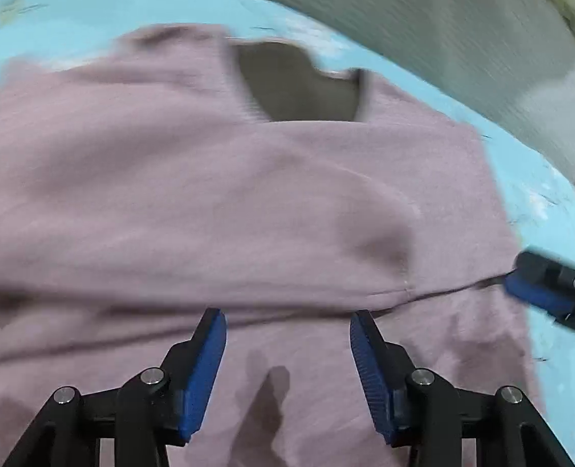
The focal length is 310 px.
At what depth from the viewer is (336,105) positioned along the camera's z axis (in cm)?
25.3

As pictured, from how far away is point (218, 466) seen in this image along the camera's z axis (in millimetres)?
123

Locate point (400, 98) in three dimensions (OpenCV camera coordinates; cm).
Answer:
(12.2, -14.6, 30.1)

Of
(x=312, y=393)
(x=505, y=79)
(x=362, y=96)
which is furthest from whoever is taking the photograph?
(x=505, y=79)

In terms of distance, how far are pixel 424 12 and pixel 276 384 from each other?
1.414 ft

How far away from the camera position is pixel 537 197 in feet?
1.244

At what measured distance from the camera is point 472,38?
12.70 inches

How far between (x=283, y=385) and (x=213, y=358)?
0.074m

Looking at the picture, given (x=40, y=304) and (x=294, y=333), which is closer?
(x=40, y=304)

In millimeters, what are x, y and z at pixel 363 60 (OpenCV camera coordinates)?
(88, -201, 316)

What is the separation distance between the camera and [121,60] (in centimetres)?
17.9

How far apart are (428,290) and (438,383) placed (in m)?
0.157

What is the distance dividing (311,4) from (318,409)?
39.7 cm

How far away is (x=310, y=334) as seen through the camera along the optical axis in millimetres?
169

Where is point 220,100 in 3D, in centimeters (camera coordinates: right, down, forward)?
(-4.6, -9.2, 20.1)

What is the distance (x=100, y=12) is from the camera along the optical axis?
0.206m

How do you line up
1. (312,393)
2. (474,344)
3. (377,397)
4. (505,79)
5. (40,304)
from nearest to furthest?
(377,397)
(40,304)
(312,393)
(474,344)
(505,79)

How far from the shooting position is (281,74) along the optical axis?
0.238 meters

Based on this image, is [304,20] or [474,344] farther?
[304,20]

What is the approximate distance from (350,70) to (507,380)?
334 millimetres

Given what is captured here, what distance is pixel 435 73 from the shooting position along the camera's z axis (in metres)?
0.377

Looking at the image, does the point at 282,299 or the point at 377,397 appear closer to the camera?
the point at 377,397

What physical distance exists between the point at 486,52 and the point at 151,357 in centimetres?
53.5
